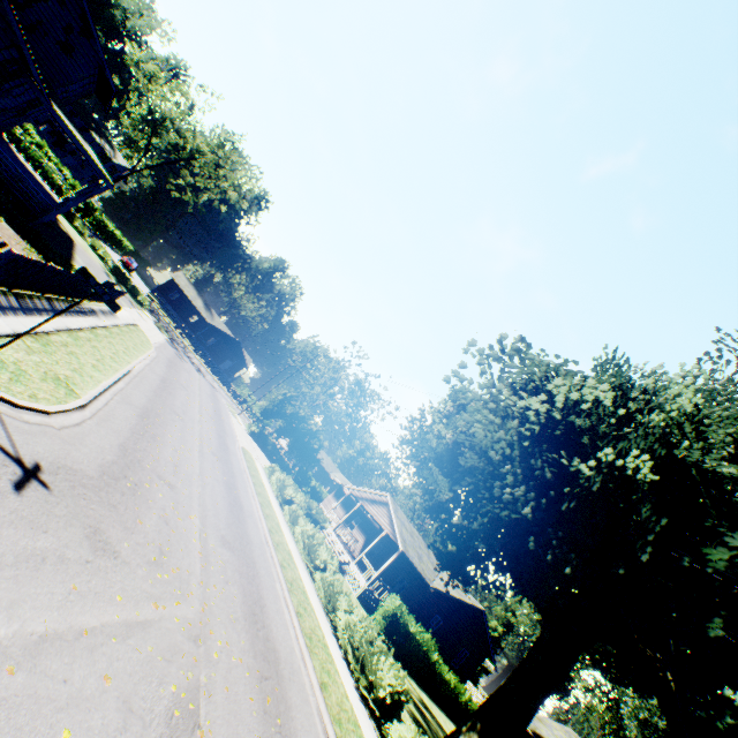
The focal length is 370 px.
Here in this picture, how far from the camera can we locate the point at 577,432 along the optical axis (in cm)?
1236

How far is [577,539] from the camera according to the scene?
37.4 feet

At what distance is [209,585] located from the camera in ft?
27.8

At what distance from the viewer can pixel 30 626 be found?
4.14 m

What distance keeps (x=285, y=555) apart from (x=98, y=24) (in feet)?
319

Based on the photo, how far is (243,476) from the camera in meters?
21.2

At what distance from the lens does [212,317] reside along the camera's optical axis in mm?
70250

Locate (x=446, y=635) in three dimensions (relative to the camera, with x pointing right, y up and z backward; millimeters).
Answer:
(6275, -21522, -29750)

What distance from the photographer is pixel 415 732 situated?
10.8 m

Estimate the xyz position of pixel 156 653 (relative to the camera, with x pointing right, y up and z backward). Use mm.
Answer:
(-3194, -4267, -5539)

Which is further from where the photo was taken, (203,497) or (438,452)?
(438,452)

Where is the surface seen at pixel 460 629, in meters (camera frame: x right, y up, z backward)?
(7.53, -21.36, -30.31)

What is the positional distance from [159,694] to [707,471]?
51.9 feet

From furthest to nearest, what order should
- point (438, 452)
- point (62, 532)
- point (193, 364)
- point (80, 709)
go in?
1. point (193, 364)
2. point (438, 452)
3. point (62, 532)
4. point (80, 709)

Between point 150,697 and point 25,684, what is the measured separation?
5.83 ft

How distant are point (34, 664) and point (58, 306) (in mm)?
12782

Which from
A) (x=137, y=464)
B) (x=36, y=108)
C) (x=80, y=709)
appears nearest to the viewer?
(x=80, y=709)

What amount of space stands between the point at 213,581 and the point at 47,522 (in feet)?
14.7

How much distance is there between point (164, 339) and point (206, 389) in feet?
19.1

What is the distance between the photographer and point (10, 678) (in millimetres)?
3613

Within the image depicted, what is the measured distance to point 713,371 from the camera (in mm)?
18062

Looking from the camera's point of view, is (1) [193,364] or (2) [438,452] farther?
(1) [193,364]
